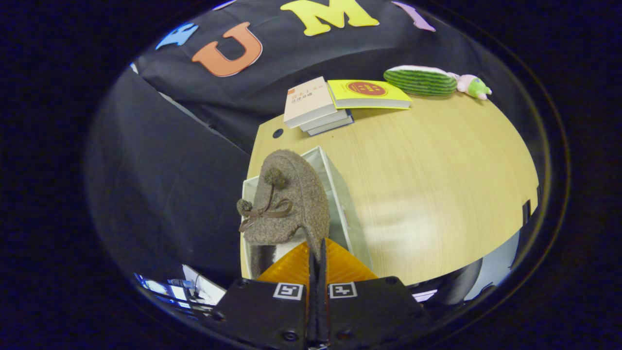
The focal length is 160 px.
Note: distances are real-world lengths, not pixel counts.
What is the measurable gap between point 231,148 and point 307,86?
64.3cm

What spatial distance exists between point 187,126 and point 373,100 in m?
0.91

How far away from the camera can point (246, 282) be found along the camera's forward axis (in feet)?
0.22

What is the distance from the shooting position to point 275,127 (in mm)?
719

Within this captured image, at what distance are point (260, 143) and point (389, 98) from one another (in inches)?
23.45

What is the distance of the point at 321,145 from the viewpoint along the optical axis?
525mm

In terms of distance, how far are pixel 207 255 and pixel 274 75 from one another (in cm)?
116.8

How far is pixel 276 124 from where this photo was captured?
72.8 centimetres

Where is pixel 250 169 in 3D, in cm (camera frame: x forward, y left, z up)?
(63.9, 27.7, 5.8)

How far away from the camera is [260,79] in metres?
0.58

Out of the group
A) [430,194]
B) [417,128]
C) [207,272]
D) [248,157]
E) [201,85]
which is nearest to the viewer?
[430,194]

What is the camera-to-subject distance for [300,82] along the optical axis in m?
0.62

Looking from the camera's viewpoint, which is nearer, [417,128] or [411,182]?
[411,182]

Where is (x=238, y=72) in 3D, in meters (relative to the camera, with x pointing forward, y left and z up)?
(0.511, 0.369, 0.595)

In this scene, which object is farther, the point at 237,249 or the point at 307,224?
the point at 237,249

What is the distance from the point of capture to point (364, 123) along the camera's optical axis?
0.49 m

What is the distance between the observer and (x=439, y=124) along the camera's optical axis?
36.2 cm

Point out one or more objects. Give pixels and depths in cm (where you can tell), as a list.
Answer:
- white storage box (340, 195)
- fuzzy brown shoe (286, 203)
- yellow book (369, 93): 42.3 cm
- green striped plush (420, 80): 35.0 cm
- wooden table (427, 184): 31.8 cm
